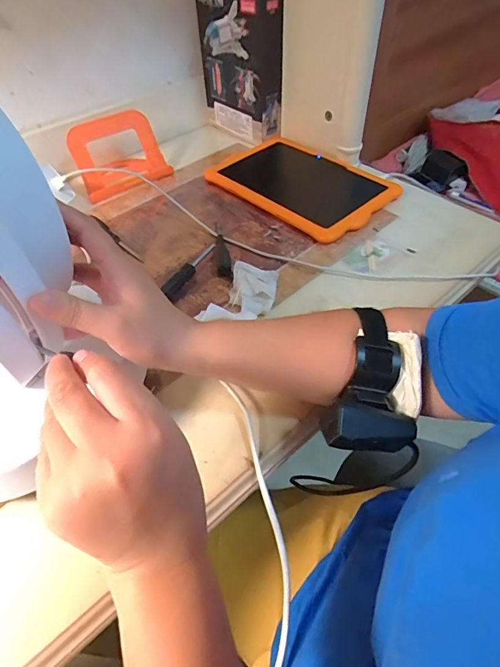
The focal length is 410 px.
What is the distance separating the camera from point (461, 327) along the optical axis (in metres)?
0.294

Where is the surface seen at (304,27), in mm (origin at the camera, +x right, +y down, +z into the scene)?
(77, -433, 575)

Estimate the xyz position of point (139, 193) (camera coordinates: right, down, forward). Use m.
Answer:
(-0.174, -0.221, 0.641)

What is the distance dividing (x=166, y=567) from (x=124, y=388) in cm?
9.4

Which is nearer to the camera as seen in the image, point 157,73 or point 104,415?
point 104,415

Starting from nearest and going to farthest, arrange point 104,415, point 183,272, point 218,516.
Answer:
point 104,415 → point 218,516 → point 183,272

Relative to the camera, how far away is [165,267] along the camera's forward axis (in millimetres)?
525

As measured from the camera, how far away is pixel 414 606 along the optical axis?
9.11 inches

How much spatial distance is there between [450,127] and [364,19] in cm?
91.6

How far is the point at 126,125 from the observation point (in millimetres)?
634

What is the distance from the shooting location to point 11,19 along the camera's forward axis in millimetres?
542

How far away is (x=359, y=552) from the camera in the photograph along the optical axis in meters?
0.371

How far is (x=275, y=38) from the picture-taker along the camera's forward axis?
628 millimetres

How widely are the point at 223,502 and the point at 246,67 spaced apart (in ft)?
2.177

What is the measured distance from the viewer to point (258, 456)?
351 millimetres

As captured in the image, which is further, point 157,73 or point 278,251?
point 157,73

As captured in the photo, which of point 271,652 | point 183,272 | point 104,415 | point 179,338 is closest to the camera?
point 104,415

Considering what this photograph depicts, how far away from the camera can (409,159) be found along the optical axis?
4.076 feet

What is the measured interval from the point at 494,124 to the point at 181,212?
44.88 inches

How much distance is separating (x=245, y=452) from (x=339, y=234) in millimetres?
331

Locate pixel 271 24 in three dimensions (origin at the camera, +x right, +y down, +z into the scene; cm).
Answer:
(3.2, -46.7, 61.4)

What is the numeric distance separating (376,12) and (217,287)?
403mm
